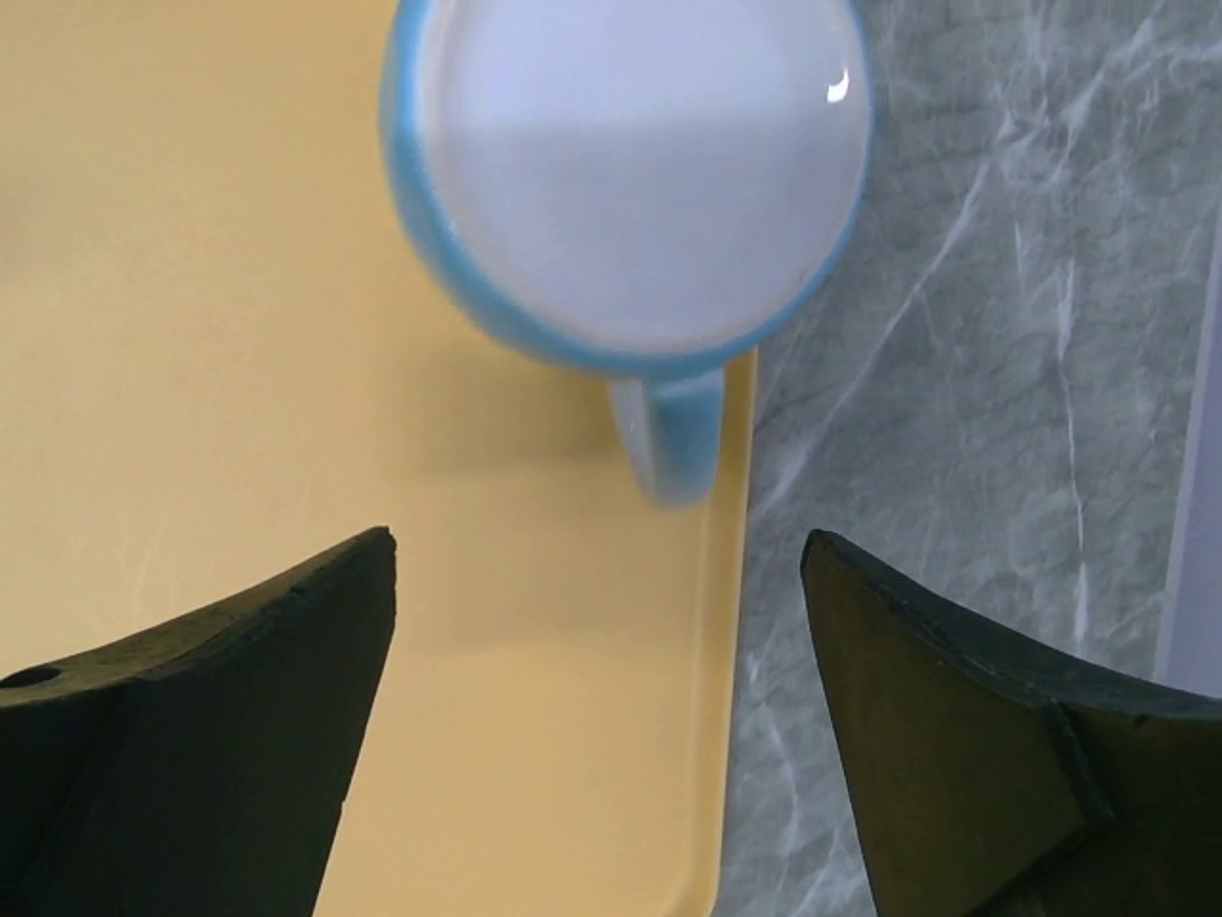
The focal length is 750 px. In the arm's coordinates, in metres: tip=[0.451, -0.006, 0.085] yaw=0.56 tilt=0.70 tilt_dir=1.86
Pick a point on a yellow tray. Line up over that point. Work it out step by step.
Yellow tray: at (239, 377)
Going straight down, the gripper lands at: (555, 469)
Gap right in the picture ~ -0.081 m
Gap up in the picture ~ 0.029 m
Picture right, in the arm's axes = (cos(yaw), sin(yaw)) = (cos(0.56), sin(0.56)) = (0.847, 0.531)
Picture up, in the arm's axes = (-sin(yaw), cos(yaw)) = (-0.531, 0.847)
Move = gap right * picture right + gap up * picture up = -0.081 * (0.847, 0.531) + 0.029 * (-0.531, 0.847) = (-0.084, -0.018) m
Target = tip + move = (0.451, -0.006) + (-0.084, -0.018) = (0.367, -0.024) m
Distance to move = sqrt((-0.084)**2 + (-0.018)**2) = 0.086 m
Lined up to begin with (within 0.02 m)? 0.086 >= 0.02, so no
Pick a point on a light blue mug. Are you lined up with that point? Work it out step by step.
Light blue mug: at (625, 176)
Going straight down, the gripper lands at: (555, 469)
Gap right in the picture ~ 0.000 m
Gap up in the picture ~ 0.066 m
Picture right, in the arm's axes = (cos(yaw), sin(yaw)) = (cos(0.56), sin(0.56)) = (0.847, 0.531)
Picture up, in the arm's axes = (-sin(yaw), cos(yaw)) = (-0.531, 0.847)
Move = gap right * picture right + gap up * picture up = 0.000 * (0.847, 0.531) + 0.066 * (-0.531, 0.847) = (-0.035, 0.056) m
Target = tip + move = (0.451, -0.006) + (-0.035, 0.056) = (0.416, 0.050) m
Distance to move = sqrt((-0.035)**2 + 0.056**2) = 0.066 m
Lined up (within 0.02 m)? 0.066 >= 0.02, so no
